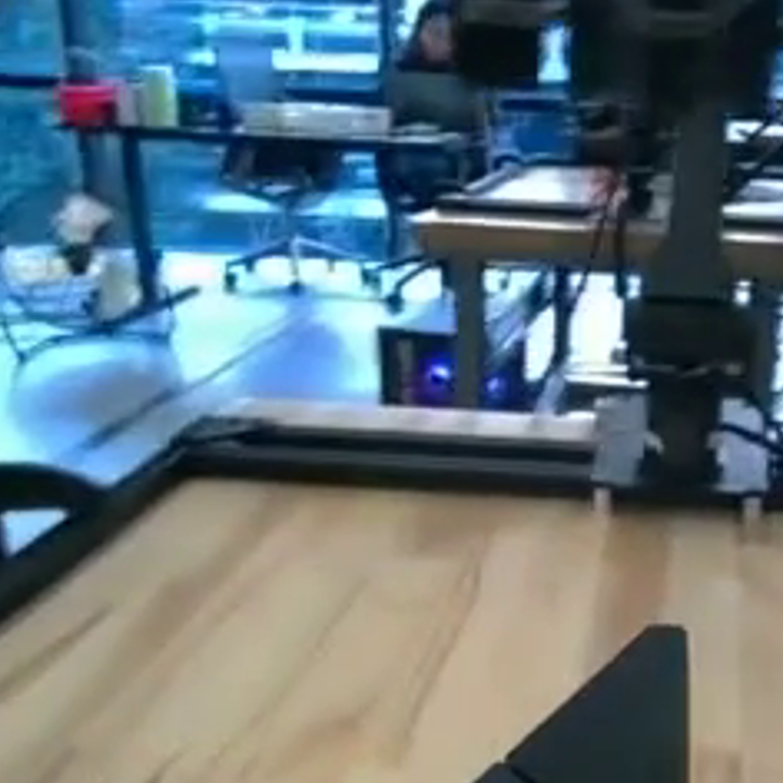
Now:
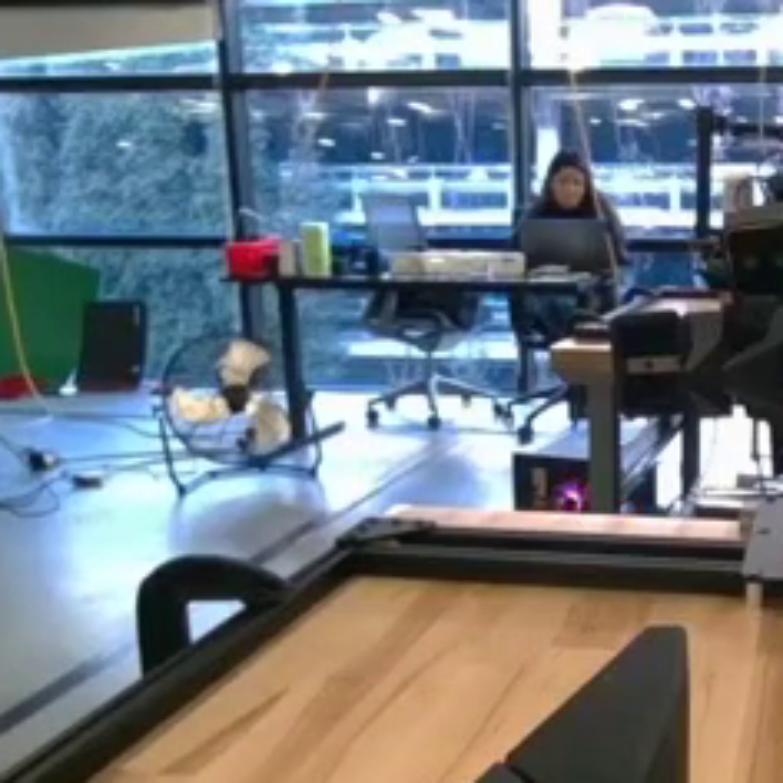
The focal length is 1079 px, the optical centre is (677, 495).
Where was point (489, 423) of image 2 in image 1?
[356, 289]
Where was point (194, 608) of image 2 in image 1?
[9, 519]
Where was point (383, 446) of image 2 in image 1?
[242, 312]
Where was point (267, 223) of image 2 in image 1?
[104, 63]
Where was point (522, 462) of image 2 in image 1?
[387, 336]
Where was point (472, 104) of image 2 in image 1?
out of view
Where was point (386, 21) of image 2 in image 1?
out of view
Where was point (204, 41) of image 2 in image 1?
out of view
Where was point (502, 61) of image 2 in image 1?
out of view
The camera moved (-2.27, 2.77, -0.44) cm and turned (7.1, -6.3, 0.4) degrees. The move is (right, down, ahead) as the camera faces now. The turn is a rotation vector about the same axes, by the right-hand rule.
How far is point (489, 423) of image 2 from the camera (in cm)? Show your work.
Match in image 1: (356, 289)
Lens distortion: small
Without the rotation = (356, 289) rotated by (-7.1, 6.3, -0.4) degrees = (485, 430)
Shift in y = 430 - 423 = 7 px, too small to triangulate
Depth by eye: about 477.3 cm
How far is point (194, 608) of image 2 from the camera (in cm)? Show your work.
Match in image 1: (9, 519)
Lens distortion: too large to triangulate
Depth by eye: about 73.6 cm
